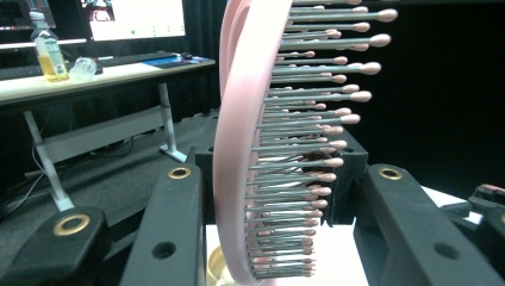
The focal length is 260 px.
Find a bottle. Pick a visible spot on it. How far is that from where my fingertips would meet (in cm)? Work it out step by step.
Where the fingertips would meet: pixel (275, 147), depth ≈ 11.2 cm
Bottle: pixel (49, 56), depth ≈ 98.9 cm
Forward = object depth - fingertip depth = 98.9 - 11.2 = 87.7 cm
Right of the fingertips ≈ -79.4 cm
Down from the fingertips ≈ -33.7 cm
Total distance = √(forward² + right² + down²) = √(87.7² + (-79.4)² + (-33.7)²) = 123.0 cm
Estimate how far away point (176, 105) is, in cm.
240.8
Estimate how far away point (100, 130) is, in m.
1.570
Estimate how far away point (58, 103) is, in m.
0.892
